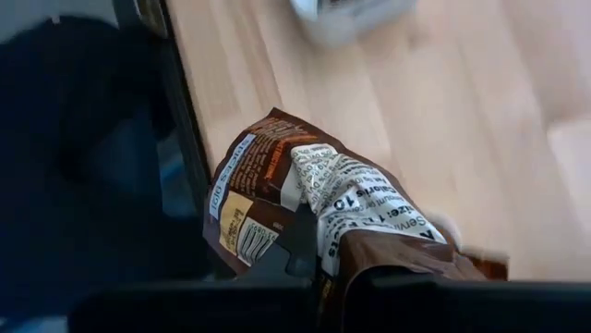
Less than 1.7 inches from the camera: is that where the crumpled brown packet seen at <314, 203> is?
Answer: no
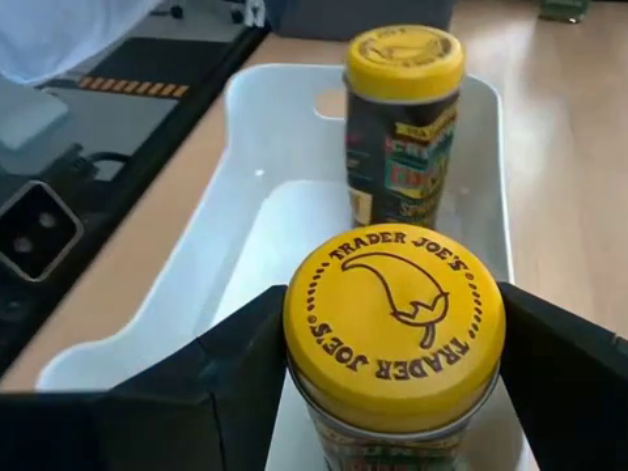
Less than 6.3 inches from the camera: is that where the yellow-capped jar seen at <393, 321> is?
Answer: yes
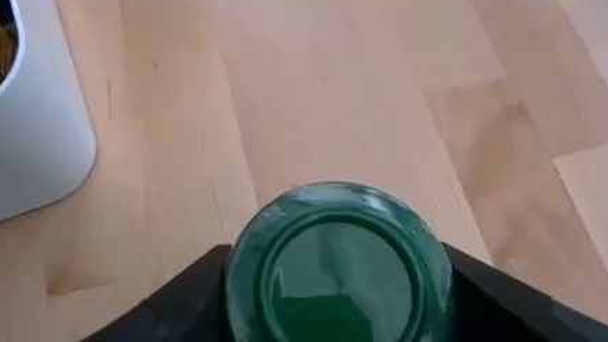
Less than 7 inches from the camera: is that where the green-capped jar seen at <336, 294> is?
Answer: yes
